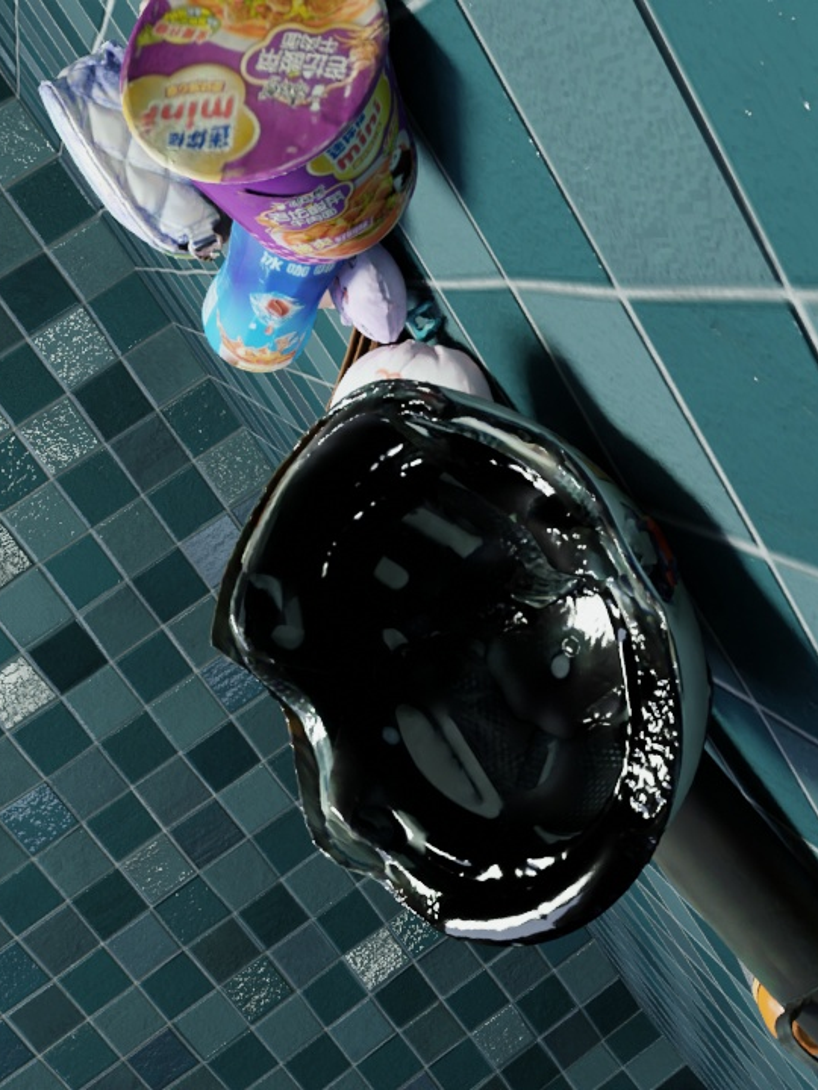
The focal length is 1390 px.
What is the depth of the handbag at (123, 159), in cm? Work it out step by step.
Endpoints: (82, 57), (202, 260)
Actual span ≈ 15.4 cm
Span in the image = √((202 - 82)² + (260 - 57)²) = 236 px
Distance = focal length · actual span / span in the image = 1390 · 15.4 / 236 = 90.7 cm
